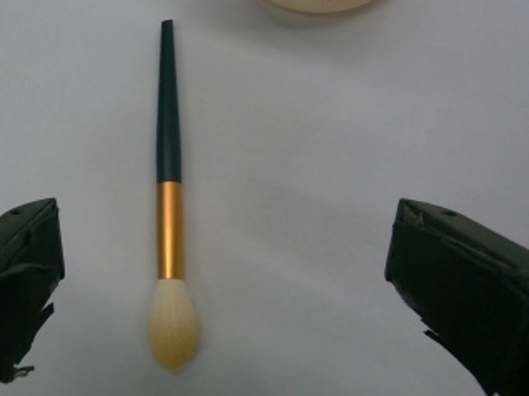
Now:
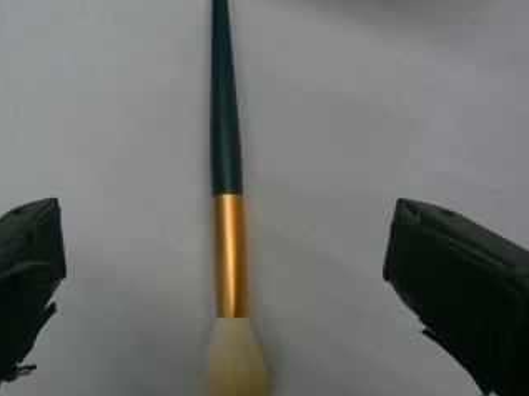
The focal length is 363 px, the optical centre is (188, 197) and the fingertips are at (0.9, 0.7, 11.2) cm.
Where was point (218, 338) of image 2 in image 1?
[158, 296]
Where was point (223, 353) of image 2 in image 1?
[162, 308]
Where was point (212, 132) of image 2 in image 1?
[157, 134]
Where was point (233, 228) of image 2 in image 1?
[172, 208]
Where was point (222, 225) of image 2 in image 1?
[162, 205]
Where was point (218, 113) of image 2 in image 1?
[163, 119]
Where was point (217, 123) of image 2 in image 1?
[161, 127]
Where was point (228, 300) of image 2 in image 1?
[167, 264]
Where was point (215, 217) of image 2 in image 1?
[158, 200]
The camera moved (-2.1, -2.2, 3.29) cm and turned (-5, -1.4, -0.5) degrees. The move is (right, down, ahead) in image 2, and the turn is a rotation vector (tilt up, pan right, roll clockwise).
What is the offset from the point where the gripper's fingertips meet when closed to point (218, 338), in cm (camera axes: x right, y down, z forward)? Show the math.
Same point in image 1: (158, 296)
Lens distortion: small
Without the rotation = (158, 296) rotated by (5, 1.4, 0.5) degrees = (167, 262)
Disparity in y = 262 - 338 = -76 px
Pixels from centre = 262 - 197 = 65 px
Depth = (focal length × move down - pixels from centre × move ahead) / disparity = (363 × (-2.2) - 65 × 3.29) / (-76) = (-798.6 - 213.85) / (-76) = -1012.45 / (-76) = 13.3 cm
Right of the camera = (x - centre x) × depth / focal length = (218 - 188) × 13.3 / 363 = 1.1 cm
Down from the camera = (y - centre y) × depth / focal length = (338 - 197) × 13.3 / 363 = 5.2 cm
Offset = (right, down, depth) - fingertips = (1.1, 5.2, 13.3) - (0.9, 0.7, 11.2) = (0.2, 4.5, 2.1) cm
Between the fingers? no
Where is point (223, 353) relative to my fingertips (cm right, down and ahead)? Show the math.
Same point in image 1: (162, 308)
Lens distortion: small
Without the rotation = (162, 308) rotated by (5, 1.4, 0.5) degrees = (171, 274)
Disparity in y = 274 - 353 = -79 px
Pixels from centre = 274 - 197 = 77 px
Depth = (focal length × move down - pixels from centre × move ahead) / disparity = (363 × (-2.2) - 77 × 3.29) / (-79) = (-798.6 - 253.33) / (-79) = -1051.93 / (-79) = 13.3 cm
Right of the camera = (x - centre x) × depth / focal length = (223 - 188) × 13.3 / 363 = 1.3 cm
Down from the camera = (y - centre y) × depth / focal length = (353 - 197) × 13.3 / 363 = 5.7 cm
Offset = (right, down, depth) - fingertips = (1.3, 5.7, 13.3) - (0.9, 0.7, 11.2) = (0.4, 5.0, 2.1) cm
Between the fingers? no
